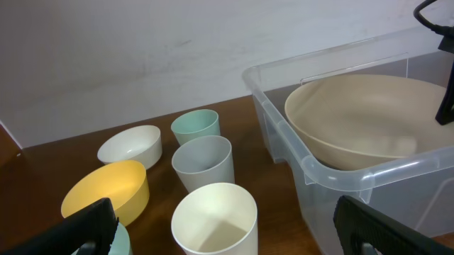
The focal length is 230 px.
Query: Is the teal cup positioned to the left or right of the gripper in this frame?
Result: To bring the tool in line with the teal cup, nudge it left.
Query: I need to line up with the container @ <404, 186>. How far sideways?
Result: For the fingers to line up with the container @ <404, 186>, the hand should shift 12.5 centimeters right.
Query: What distance along the pointing axis separates the jaws from the container @ <404, 186>?
Result: Along the tool axis, the container @ <404, 186> sits beyond the tool tip by 5.5 centimeters.
Query: Along the gripper's forward direction, how far do the fingertips have left to the teal cup?
Result: Along the tool axis, the teal cup sits beyond the tool tip by 29.0 centimeters.
